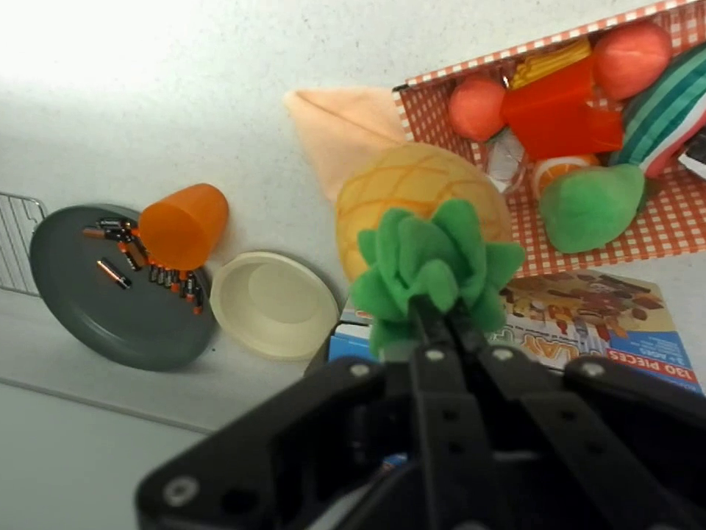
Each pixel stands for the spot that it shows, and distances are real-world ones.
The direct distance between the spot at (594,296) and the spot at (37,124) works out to 25 inches.
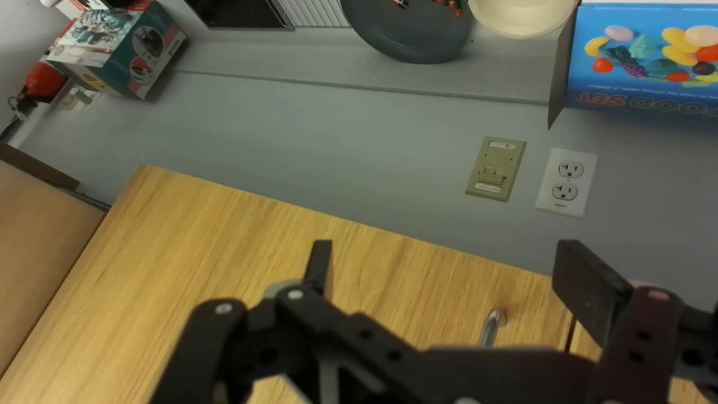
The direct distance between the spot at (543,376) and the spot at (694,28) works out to 19 inches.
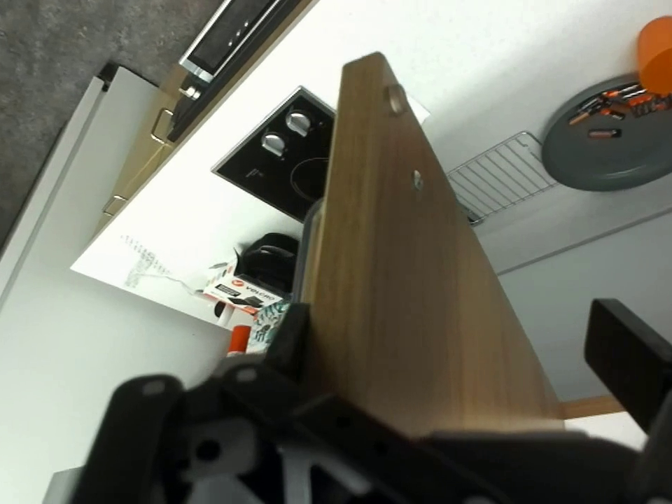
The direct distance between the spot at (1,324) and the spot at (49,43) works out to 51 inches.
